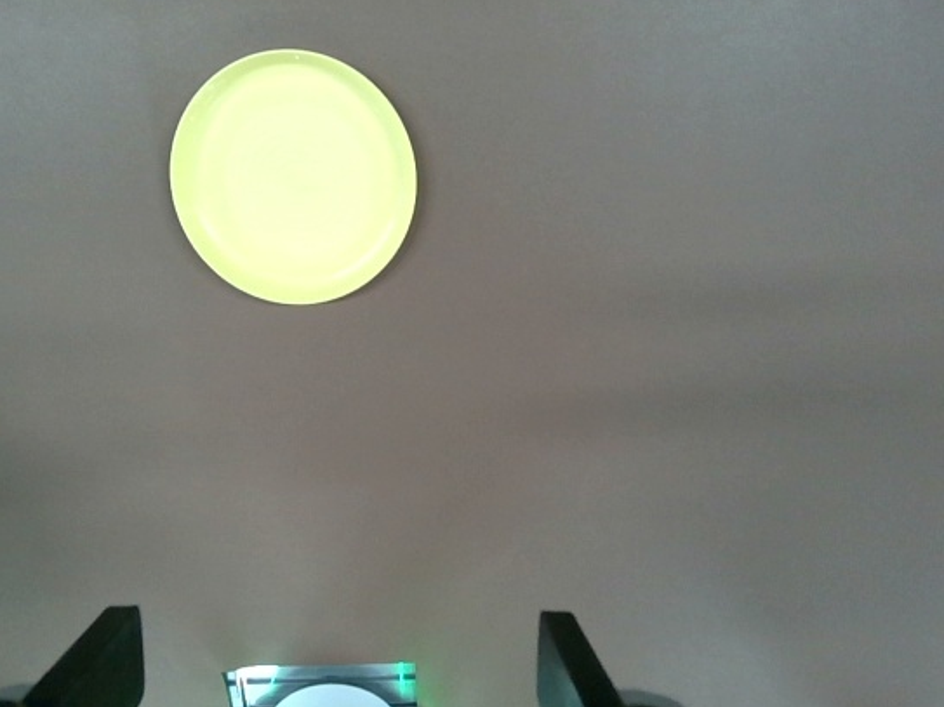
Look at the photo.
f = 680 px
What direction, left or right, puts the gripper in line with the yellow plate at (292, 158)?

left

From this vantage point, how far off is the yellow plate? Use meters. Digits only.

0.512

